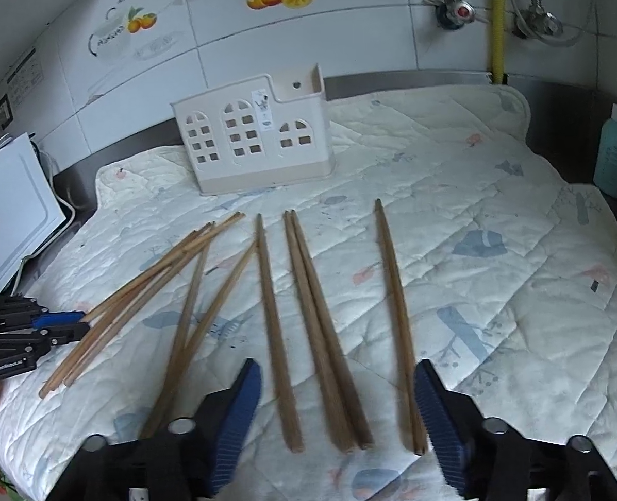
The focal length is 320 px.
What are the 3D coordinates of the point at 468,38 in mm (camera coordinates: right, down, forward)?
(222, -322, 347)

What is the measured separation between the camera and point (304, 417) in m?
0.144

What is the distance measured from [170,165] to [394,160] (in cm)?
37.4

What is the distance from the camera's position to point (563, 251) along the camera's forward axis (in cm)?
19.2

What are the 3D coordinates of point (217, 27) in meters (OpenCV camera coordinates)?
(-0.149, -0.357, 0.396)

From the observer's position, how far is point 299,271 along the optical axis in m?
0.237

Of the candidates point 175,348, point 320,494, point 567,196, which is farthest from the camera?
point 567,196

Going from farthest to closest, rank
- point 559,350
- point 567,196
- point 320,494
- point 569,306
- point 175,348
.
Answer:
point 567,196 → point 175,348 → point 569,306 → point 559,350 → point 320,494

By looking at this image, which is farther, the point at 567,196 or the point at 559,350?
the point at 567,196

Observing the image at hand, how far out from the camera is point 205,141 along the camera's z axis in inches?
14.88

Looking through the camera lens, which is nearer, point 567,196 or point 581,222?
point 581,222

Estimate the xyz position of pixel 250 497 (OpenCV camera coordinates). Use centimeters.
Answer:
(-3.0, 11.3, 11.3)

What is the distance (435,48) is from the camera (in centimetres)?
36.9

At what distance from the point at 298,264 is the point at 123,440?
18.0 cm

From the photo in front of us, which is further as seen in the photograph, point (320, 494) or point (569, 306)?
point (569, 306)

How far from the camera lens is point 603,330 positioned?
129mm

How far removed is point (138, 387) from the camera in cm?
18.0

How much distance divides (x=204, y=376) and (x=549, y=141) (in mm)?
550

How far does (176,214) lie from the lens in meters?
0.399

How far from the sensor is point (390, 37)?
375 millimetres

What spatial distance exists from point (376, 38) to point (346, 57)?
0.054 meters

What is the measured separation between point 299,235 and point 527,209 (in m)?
0.216

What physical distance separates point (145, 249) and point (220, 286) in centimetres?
15.4
